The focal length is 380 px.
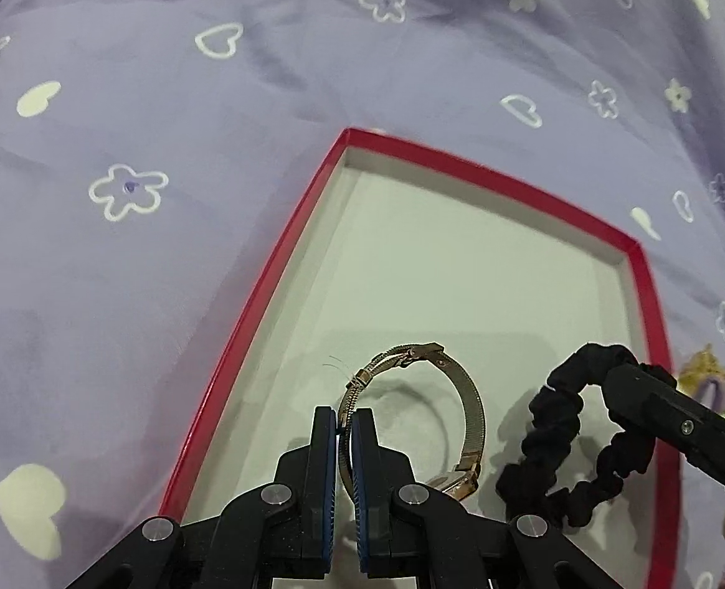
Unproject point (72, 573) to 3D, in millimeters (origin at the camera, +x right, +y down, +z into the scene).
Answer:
(-104, 99, 80)

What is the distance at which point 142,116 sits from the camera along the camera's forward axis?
0.189 metres

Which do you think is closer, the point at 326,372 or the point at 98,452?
the point at 98,452

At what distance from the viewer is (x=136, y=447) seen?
0.376ft

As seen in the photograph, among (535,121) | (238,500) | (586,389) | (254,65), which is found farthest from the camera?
(535,121)

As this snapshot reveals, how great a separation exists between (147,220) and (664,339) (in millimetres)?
283

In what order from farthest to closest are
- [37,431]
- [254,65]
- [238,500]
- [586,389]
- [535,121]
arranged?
[535,121], [254,65], [586,389], [37,431], [238,500]

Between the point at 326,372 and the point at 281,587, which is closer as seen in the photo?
the point at 281,587

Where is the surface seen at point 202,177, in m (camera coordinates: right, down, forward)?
(-0.082, -0.062, 0.182)

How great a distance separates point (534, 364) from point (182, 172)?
20.5 cm

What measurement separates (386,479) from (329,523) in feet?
0.060

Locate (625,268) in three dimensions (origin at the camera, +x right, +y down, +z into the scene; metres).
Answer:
(0.184, -0.021, 0.224)

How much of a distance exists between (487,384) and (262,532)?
5.05 inches

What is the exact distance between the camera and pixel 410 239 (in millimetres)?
204

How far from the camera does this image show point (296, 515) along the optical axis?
0.235ft

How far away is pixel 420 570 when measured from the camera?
0.062 m

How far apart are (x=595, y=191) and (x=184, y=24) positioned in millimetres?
347

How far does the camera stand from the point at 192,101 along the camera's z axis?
204 mm

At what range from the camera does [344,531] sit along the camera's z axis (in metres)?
0.119

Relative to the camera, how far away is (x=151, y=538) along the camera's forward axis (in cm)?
5.6

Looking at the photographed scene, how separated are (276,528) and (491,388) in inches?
4.89

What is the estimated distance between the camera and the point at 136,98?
0.637ft

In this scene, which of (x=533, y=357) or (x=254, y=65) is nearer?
(x=533, y=357)
